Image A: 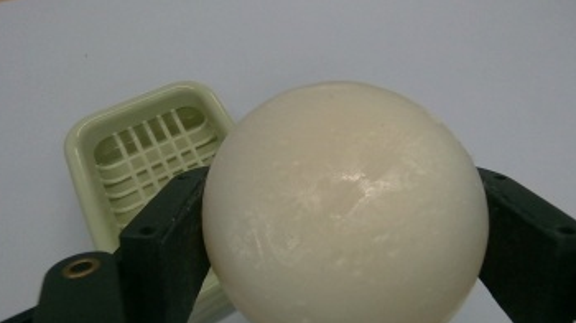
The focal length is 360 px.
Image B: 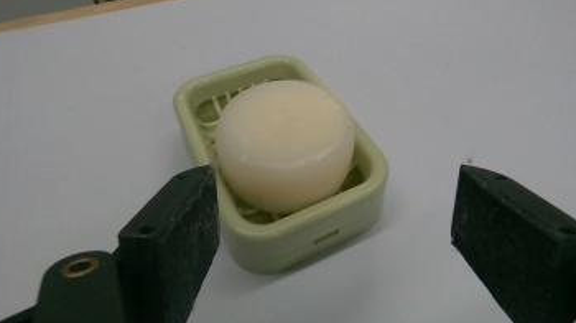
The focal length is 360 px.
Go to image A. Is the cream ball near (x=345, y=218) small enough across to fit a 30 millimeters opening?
no

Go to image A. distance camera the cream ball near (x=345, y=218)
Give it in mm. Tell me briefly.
Roughly 69 millimeters.

